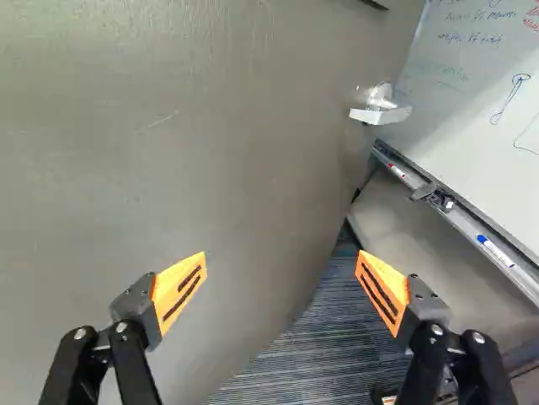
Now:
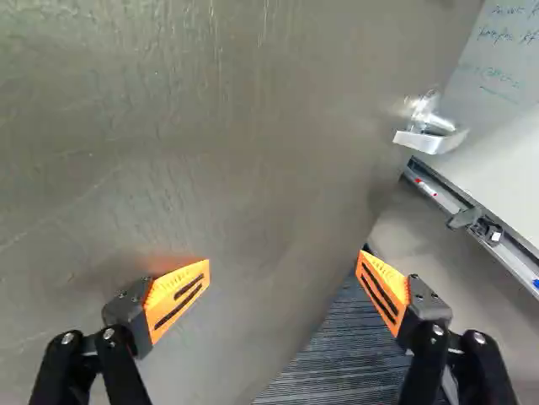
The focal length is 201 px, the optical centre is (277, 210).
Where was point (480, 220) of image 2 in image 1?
[437, 192]
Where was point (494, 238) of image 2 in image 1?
[448, 206]
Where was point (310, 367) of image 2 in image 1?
[300, 330]
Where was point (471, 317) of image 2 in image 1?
[438, 281]
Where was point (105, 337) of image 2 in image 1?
on the gripper
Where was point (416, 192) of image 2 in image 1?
[394, 179]
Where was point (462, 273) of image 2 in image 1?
[431, 244]
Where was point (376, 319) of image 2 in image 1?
[359, 292]
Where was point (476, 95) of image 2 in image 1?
[434, 89]
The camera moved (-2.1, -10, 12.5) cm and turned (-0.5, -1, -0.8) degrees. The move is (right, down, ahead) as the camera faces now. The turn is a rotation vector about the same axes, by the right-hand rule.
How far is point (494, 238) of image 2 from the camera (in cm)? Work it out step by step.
In image 1: (448, 206)
Lens distortion: too large to triangulate
Depth by eye ≈ 59.4 cm
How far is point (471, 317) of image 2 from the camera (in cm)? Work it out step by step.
In image 1: (438, 281)
Lens distortion: too large to triangulate
Depth by eye ≈ 79.5 cm
